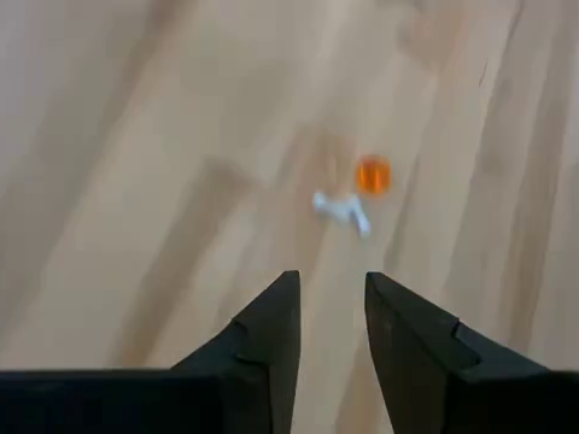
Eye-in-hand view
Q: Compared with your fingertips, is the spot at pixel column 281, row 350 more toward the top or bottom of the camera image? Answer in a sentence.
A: The spot at pixel column 281, row 350 is closer to the bottom edge than the fingertips.
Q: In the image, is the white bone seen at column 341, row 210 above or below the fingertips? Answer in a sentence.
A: In the image, the white bone seen at column 341, row 210 is above the fingertips.
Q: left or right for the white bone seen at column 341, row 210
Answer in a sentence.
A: Aligning the TCP with the white bone seen at column 341, row 210 requires a shift to the right.
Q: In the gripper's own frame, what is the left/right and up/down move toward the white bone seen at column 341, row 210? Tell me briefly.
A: It's 0.017 metres to the right and 0.024 metres down.
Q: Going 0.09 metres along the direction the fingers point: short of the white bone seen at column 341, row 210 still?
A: Yes
